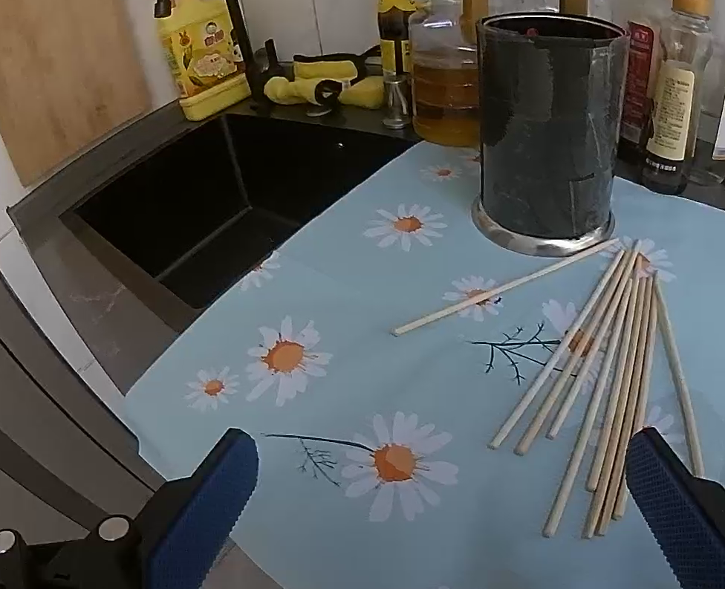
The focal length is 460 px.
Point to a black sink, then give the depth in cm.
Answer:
(203,200), 74.2 cm

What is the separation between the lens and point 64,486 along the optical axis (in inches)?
30.44

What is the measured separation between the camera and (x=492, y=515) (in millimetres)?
195

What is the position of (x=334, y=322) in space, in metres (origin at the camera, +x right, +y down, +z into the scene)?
(-0.019, 0.019, 0.309)

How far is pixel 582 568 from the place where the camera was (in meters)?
0.164

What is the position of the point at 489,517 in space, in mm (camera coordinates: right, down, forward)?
(58, 107, 195)

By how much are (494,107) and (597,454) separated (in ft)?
0.744

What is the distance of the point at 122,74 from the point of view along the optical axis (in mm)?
598

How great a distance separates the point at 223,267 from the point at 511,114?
552 millimetres

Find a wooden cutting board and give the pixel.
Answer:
[55,44]

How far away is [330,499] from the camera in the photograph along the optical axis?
0.717 feet

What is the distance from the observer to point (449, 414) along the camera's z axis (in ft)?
0.794

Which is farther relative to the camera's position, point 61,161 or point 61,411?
point 61,411

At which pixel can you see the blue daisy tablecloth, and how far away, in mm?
(293, 416), 261 mm

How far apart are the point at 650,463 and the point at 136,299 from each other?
0.396m

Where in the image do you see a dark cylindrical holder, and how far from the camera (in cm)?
(545, 148), 26.7 cm

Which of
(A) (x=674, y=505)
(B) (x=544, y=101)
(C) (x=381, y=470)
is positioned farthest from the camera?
(B) (x=544, y=101)

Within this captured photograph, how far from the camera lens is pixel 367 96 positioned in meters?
0.593

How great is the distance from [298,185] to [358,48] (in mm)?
231

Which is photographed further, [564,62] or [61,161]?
[61,161]

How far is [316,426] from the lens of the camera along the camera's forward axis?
252 mm
